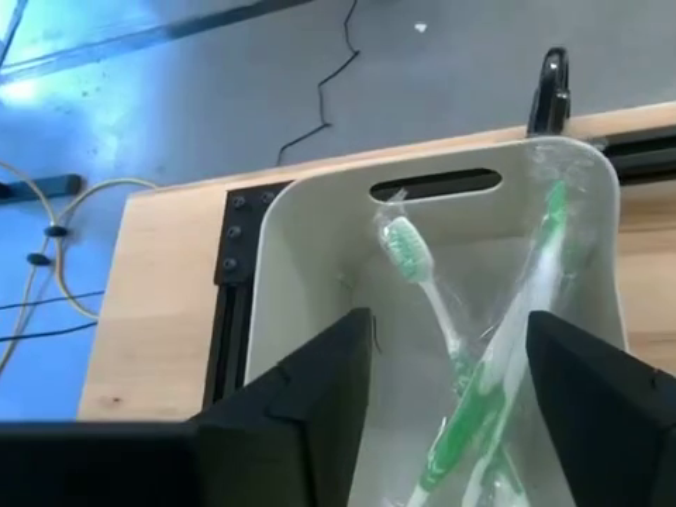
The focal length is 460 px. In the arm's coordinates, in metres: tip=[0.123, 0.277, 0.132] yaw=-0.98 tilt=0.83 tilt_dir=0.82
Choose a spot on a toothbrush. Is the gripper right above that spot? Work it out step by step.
Toothbrush: at (404, 244)
Where the gripper would land: (477, 388)
Gap right in the picture ≈ -0.026 m
Gap up in the picture ≈ 0.060 m
Picture right, in the arm's axes = (cos(yaw), sin(yaw)) = (cos(-0.98), sin(-0.98)) = (0.557, -0.830)
Picture up, in the arm's axes = (-sin(yaw), cos(yaw)) = (0.830, 0.557)
Move = gap right * picture right + gap up * picture up = -0.026 * (0.557, -0.830) + 0.060 * (0.830, 0.557) = (0.035, 0.055) m
Goal = tip + move = (0.123, 0.277) + (0.035, 0.055) = (0.158, 0.332) m
Distance to move = sqrt(0.035^2 + 0.055^2) = 0.065 m
Lined up (within 0.02 m)? 0.065 >= 0.02, so no
